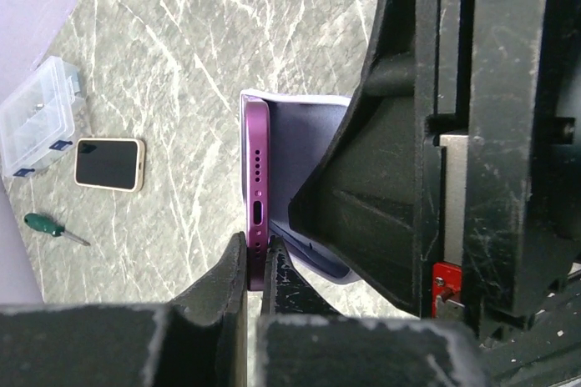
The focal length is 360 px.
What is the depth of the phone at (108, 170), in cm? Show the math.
Physical size ≈ 7.6 cm
Edges: (107, 189), (111, 138)
Size in the image = √((111 - 107)² + (189 - 138)²) = 51 px
Distance = focal length · physical size / size in the image = 360 · 7.6 / 51 = 53.6 cm
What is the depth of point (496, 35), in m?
0.06
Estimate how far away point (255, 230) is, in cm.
12.9
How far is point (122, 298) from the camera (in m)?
0.54
